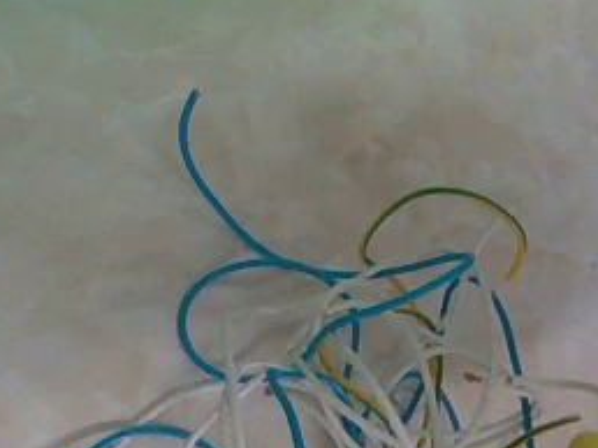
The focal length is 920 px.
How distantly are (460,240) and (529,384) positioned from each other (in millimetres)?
48

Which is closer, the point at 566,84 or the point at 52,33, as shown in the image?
the point at 52,33

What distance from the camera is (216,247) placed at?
228 millimetres

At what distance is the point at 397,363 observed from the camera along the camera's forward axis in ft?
0.816

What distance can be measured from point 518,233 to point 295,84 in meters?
0.085

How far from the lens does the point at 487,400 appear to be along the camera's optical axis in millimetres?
262

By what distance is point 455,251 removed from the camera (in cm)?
26.8

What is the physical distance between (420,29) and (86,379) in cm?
14.7

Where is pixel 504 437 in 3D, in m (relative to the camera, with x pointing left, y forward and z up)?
(-0.059, 0.262, -0.062)

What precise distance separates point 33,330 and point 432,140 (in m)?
0.131

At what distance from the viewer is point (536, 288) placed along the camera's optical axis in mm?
281

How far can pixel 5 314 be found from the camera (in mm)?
198

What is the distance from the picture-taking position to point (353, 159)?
0.256 meters

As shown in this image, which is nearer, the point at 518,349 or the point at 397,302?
the point at 397,302

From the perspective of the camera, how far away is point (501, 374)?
0.267 m

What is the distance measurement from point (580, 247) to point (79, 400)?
17.1 centimetres

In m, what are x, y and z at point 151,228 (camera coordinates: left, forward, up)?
(0.035, 0.220, -0.001)

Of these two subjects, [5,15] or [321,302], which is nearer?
[5,15]

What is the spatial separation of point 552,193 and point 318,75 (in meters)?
0.090

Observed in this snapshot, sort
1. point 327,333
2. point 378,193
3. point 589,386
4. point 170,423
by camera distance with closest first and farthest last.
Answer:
point 170,423, point 327,333, point 378,193, point 589,386

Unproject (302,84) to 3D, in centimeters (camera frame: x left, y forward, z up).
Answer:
(-0.1, 25.3, 3.8)

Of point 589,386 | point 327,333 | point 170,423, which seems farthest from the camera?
point 589,386

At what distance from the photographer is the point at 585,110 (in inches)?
12.23
